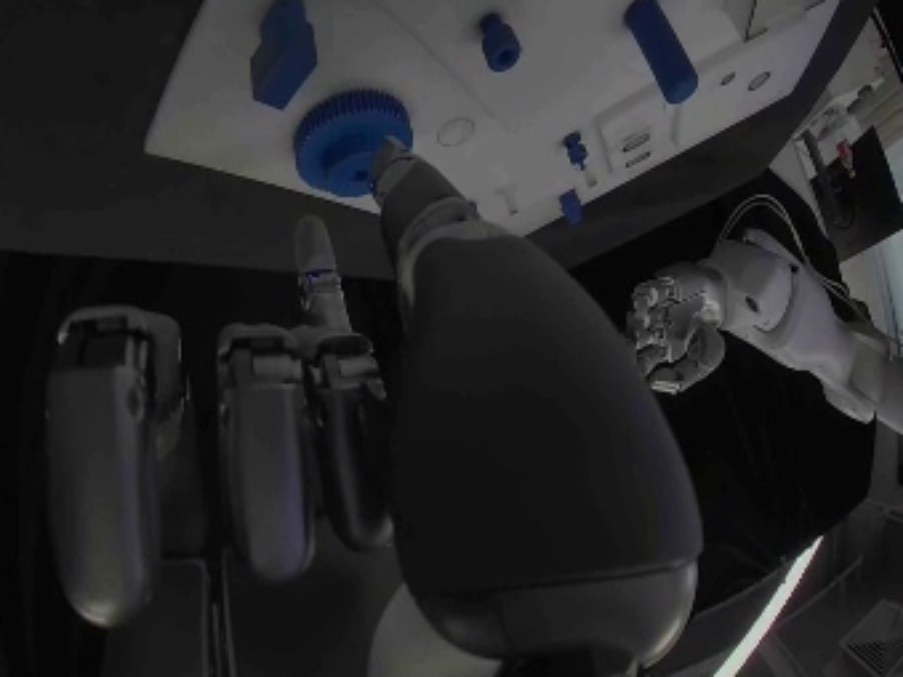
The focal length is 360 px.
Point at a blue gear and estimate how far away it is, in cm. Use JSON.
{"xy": [334, 145], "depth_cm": 15.9}
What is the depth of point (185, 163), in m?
0.162
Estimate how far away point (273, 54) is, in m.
0.097
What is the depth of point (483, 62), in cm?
13.7
